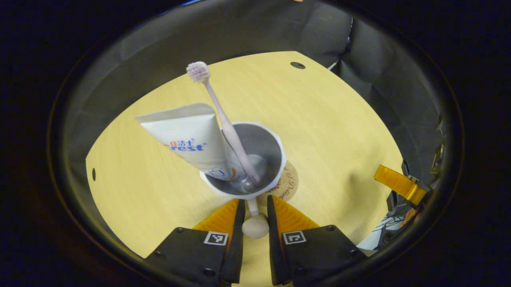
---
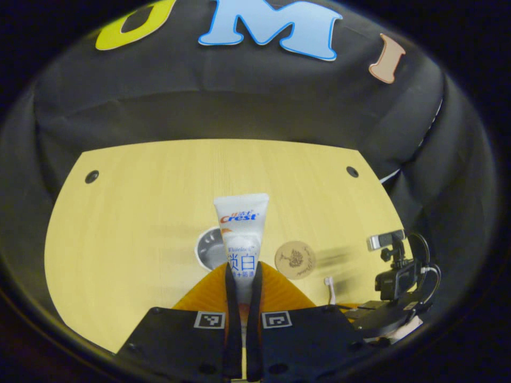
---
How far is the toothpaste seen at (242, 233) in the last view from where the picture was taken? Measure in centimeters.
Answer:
The scene depth at the toothpaste seen at (242, 233) in the last view is 11.7 cm.
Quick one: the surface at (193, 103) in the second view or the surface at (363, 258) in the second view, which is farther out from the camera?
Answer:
Of the surface at (363, 258) in the second view and the surface at (193, 103) in the second view, the one sitting further away is the surface at (193, 103) in the second view.
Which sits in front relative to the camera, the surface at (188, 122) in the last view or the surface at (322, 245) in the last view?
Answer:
Of the surface at (322, 245) in the last view and the surface at (188, 122) in the last view, the one nearer the lens is the surface at (322, 245) in the last view.
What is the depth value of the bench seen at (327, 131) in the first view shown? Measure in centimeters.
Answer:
In camera coordinates, the bench seen at (327, 131) in the first view shown has a depth of 26.1 cm.
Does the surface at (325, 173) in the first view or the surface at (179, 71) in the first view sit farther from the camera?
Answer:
Of the surface at (325, 173) in the first view and the surface at (179, 71) in the first view, the one farther from the camera is the surface at (179, 71) in the first view.
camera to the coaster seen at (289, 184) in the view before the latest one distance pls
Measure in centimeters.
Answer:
Measured from the camera, the coaster seen at (289, 184) in the view before the latest one is 21.4 cm away.
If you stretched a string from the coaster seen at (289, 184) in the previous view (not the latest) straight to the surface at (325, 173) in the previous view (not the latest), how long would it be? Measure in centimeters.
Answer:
The distance separating the coaster seen at (289, 184) in the previous view (not the latest) and the surface at (325, 173) in the previous view (not the latest) is roughly 8.5 cm.
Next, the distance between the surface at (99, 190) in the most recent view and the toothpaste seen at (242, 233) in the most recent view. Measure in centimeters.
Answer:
The surface at (99, 190) in the most recent view and the toothpaste seen at (242, 233) in the most recent view sit about 52.0 cm from each other.
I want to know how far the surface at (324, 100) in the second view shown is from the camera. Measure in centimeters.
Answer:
The range from the camera to the surface at (324, 100) in the second view shown is 45.5 cm.
